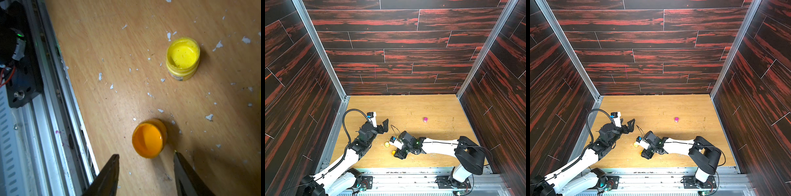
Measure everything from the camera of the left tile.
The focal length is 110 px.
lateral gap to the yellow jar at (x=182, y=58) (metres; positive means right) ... +0.04
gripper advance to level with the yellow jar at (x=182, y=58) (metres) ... 0.05
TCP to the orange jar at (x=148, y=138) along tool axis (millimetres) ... 15
